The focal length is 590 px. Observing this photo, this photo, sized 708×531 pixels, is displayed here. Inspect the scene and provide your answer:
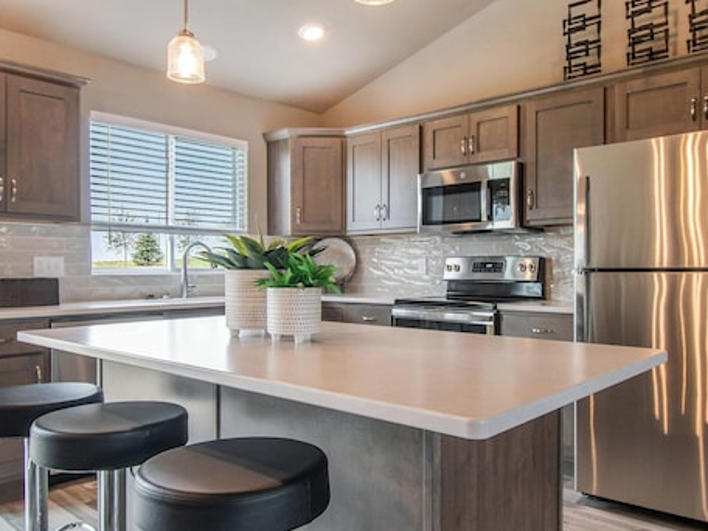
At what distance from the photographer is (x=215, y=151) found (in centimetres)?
453

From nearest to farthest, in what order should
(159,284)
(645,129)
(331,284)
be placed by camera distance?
(331,284) → (645,129) → (159,284)

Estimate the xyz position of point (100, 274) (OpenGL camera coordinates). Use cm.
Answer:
(-163, -6, -390)

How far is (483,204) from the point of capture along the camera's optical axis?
366 centimetres

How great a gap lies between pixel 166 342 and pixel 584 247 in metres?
2.00

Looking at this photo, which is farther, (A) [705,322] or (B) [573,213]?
(B) [573,213]

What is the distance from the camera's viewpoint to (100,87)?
388 centimetres

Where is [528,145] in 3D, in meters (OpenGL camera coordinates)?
(1.05, 0.72, -3.51)

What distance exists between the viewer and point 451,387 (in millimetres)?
1066

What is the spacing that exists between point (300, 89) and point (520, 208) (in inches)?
84.3

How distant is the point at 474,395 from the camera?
1.00m

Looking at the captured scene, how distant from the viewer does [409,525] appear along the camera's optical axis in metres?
1.26

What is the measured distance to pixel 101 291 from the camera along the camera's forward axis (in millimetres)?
3891

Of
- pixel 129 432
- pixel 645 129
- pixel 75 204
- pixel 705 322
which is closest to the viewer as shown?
pixel 129 432

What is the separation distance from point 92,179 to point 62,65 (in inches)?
27.4

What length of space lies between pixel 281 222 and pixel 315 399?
12.1ft

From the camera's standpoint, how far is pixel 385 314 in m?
3.95

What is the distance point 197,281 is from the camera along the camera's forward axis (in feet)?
14.5

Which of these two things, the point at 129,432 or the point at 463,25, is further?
the point at 463,25

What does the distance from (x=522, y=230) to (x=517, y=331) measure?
0.77 meters

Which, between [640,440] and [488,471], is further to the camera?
[640,440]

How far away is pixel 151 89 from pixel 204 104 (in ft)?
1.33

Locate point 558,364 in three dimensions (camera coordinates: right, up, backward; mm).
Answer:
(467, -225, -1328)
